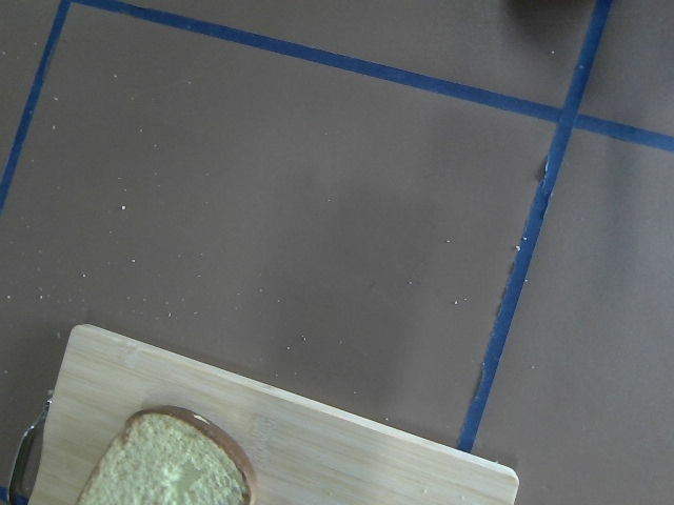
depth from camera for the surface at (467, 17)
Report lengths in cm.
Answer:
35.2 cm.
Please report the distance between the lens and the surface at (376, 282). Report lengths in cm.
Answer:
The surface at (376, 282) sits about 35.2 cm away.
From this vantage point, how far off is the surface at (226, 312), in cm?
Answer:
It's 36.9 cm away.
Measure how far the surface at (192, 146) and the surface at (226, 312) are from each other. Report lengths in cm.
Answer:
Around 13.2 cm.
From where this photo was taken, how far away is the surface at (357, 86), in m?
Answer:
0.362 m or so.
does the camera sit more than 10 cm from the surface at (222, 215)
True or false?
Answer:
True
